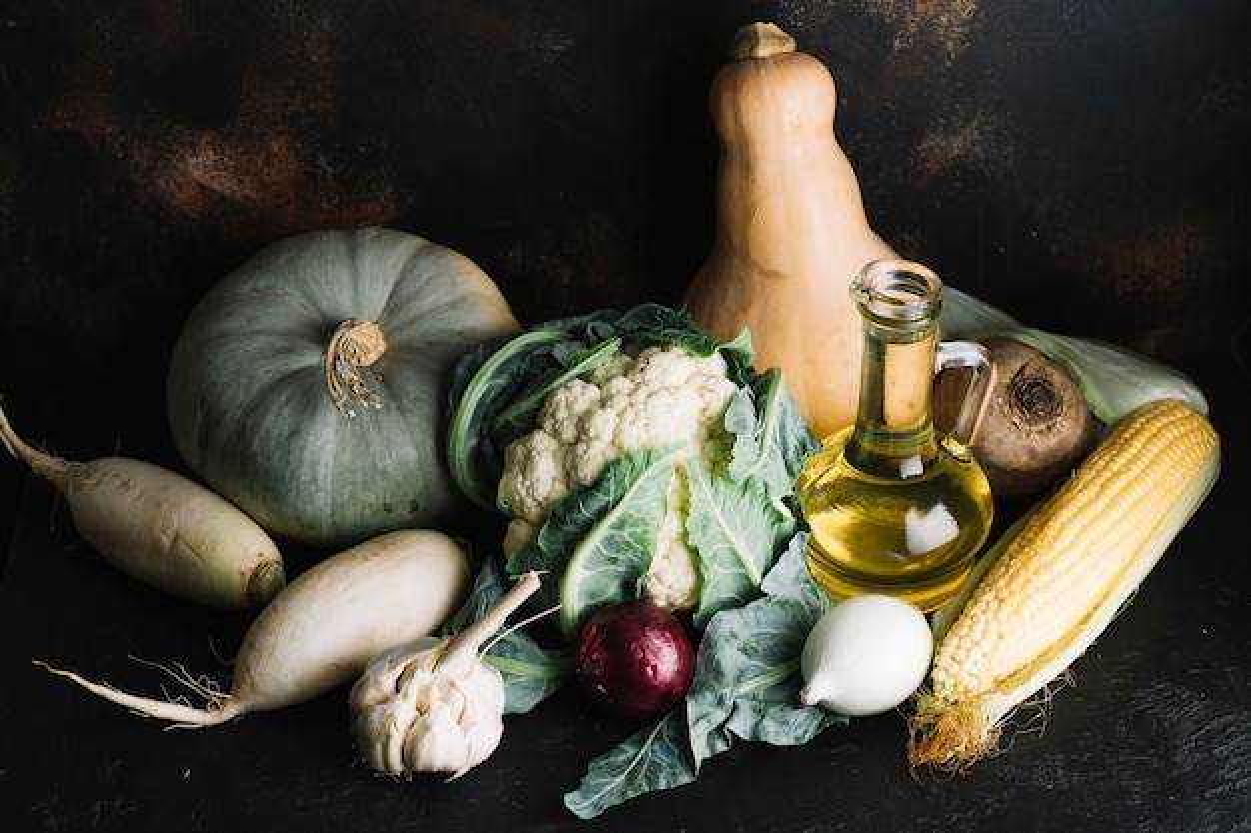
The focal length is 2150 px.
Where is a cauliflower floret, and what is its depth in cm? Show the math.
Location: (614, 432)
Edge pixels: (506, 552), (720, 354)
Apparent size = √((720 - 506)² + (552 - 354)²) = 292 px
True size ≈ 14.6 cm
Depth = focal length × true size / apparent size = 2150 × 14.6 / 292 = 107.5 cm
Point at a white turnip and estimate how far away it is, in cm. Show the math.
Location: (324, 626)
Edge pixels: (140, 714), (464, 554)
Apparent size = √((464 - 140)² + (714 - 554)²) = 361 px
True size ≈ 17.9 cm
Depth = focal length × true size / apparent size = 2150 × 17.9 / 361 = 106.6 cm
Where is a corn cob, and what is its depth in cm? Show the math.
Location: (1060, 580)
Edge pixels: (912, 764), (1196, 412)
Apparent size = √((1196 - 912)² + (764 - 412)²) = 452 px
True size ≈ 22.4 cm
Depth = focal length × true size / apparent size = 2150 × 22.4 / 452 = 106.5 cm
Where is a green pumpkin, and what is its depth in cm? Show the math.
Location: (332, 380)
Edge pixels: (232, 500), (448, 248)
Apparent size = √((448 - 232)² + (500 - 248)²) = 332 px
True size ≈ 17.8 cm
Depth = focal length × true size / apparent size = 2150 × 17.8 / 332 = 115.3 cm
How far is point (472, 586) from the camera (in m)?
1.107
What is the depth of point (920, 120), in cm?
124.4
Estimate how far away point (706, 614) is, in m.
1.061
